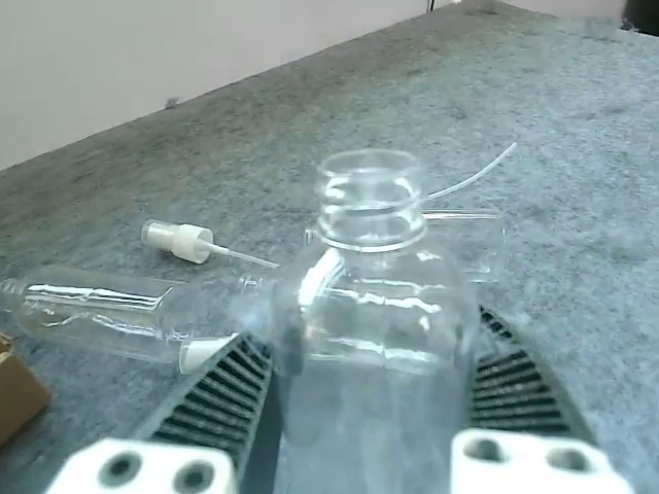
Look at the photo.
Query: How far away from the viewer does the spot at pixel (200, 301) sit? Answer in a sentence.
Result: The estimated depth of the spot at pixel (200, 301) from the camera is 0.273 metres.
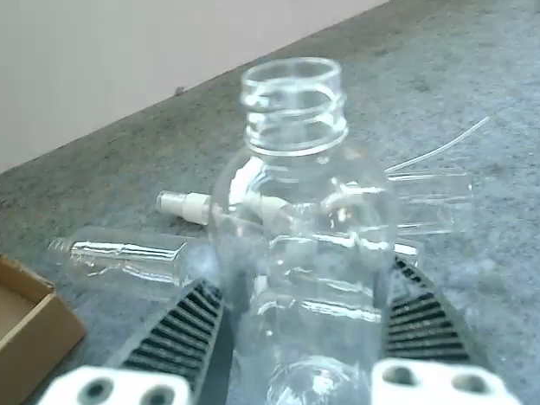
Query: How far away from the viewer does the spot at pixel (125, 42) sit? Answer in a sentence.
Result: The estimated depth of the spot at pixel (125, 42) from the camera is 0.421 metres.
